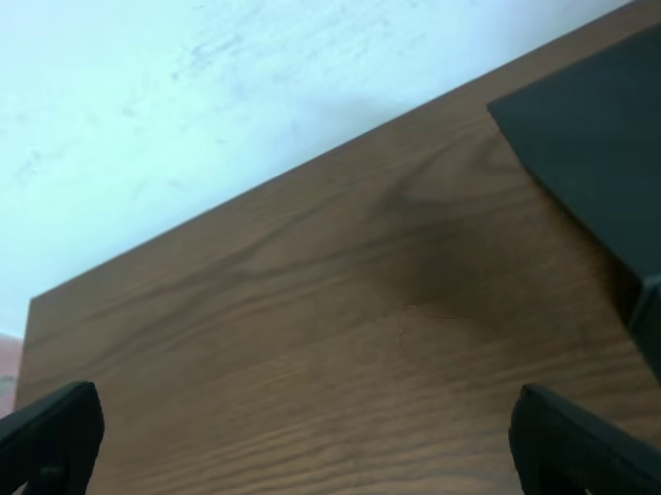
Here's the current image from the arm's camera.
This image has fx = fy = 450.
Measured from the camera, the spot at pixel column 605, row 113 is 40 centimeters away.
Ranking the spot at pixel column 270, row 195 and the spot at pixel column 236, row 52 by depth, the farther comes out as the spot at pixel column 270, row 195.
The spot at pixel column 54, row 140 has a depth from the camera of 46 centimeters.
The z-distance from the camera to the spot at pixel column 522, row 95 is 44 centimeters.
The spot at pixel column 236, row 52 lies at a distance from the spot at pixel column 152, row 279 of about 28 centimeters.
The distance from the camera to the spot at pixel column 379, row 160 is 48 centimeters.
